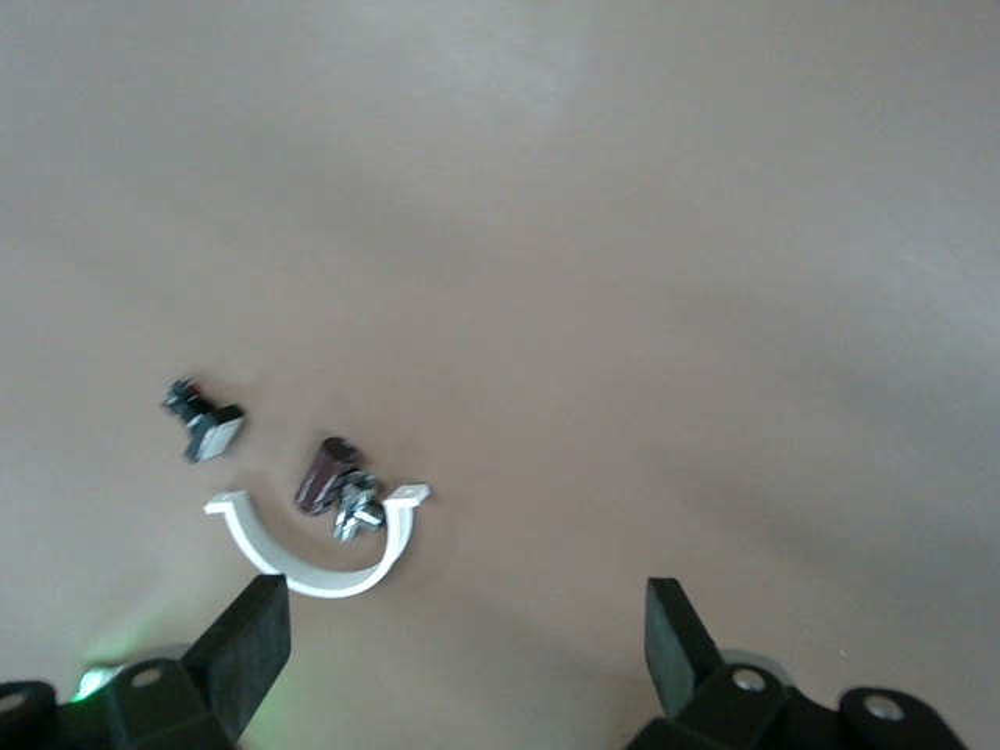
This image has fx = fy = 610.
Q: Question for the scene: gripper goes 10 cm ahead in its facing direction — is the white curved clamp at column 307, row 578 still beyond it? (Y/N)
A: Y
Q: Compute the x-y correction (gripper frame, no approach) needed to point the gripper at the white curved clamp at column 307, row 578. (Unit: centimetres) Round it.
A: left: 16 cm; down: 14 cm
